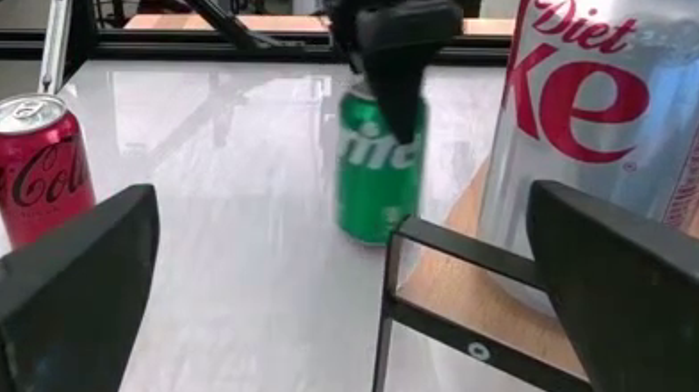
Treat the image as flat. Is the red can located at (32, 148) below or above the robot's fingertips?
above
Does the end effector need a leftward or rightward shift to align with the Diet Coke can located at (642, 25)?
right
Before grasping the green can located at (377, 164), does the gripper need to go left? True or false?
false
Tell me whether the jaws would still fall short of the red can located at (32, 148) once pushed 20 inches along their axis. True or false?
false
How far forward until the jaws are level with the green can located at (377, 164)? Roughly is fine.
27 centimetres
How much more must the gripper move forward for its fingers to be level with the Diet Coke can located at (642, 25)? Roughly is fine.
5 centimetres
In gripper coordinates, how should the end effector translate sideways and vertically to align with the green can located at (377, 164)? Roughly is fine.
5 centimetres to the right; 11 centimetres down
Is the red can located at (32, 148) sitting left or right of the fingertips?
left
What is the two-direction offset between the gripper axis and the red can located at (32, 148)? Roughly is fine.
19 centimetres to the left; 9 centimetres down
